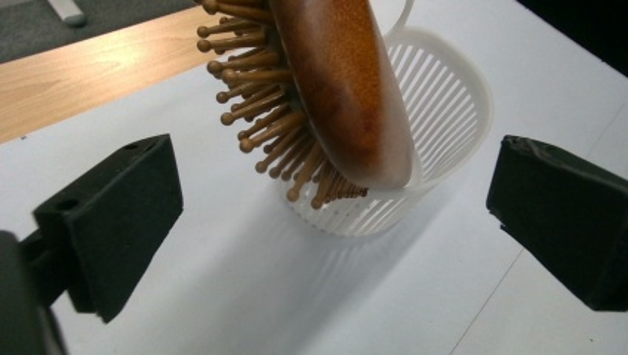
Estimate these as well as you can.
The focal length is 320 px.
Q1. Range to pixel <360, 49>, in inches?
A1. Its depth is about 2.3 inches.

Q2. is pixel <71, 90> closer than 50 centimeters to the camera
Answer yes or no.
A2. yes

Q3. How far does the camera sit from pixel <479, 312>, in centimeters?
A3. I'd say 22.7 centimeters.

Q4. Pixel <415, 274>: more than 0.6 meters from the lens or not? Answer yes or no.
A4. no

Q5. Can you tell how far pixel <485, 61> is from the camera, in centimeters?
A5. Pixel <485, 61> sits about 38.1 centimeters away.

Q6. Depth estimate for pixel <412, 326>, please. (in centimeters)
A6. It's about 21.3 centimeters away.

